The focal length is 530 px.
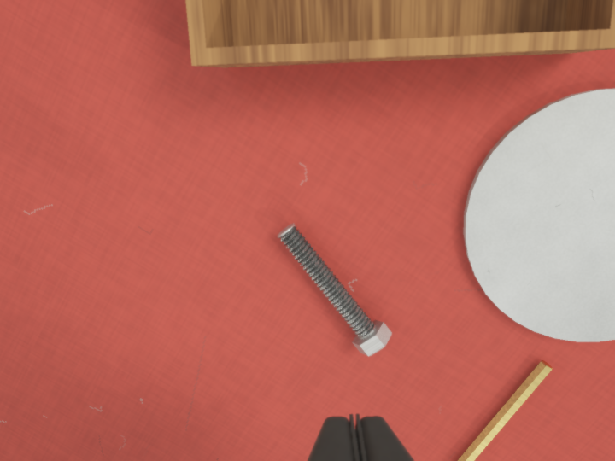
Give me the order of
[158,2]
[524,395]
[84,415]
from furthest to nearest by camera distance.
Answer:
[84,415]
[524,395]
[158,2]

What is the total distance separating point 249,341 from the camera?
8.25 inches

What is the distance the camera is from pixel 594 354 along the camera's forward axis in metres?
0.196

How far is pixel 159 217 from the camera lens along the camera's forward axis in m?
0.199

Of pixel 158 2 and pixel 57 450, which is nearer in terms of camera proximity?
pixel 158 2

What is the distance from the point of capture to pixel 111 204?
7.86 inches

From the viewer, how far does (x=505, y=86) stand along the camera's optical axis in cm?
17.3

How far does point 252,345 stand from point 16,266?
0.325 feet

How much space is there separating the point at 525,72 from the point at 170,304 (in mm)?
153

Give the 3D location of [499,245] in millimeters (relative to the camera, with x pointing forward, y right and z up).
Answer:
(184, 67, -5)

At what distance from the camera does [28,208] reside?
20.4cm

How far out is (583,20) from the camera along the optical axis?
0.492ft

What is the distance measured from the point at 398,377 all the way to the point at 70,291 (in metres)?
0.134

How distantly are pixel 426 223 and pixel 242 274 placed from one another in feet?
0.234

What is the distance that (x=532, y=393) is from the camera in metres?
0.203

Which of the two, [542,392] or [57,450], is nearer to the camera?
[542,392]

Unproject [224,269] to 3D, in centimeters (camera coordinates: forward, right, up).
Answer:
(20.2, -3.2, -1.5)
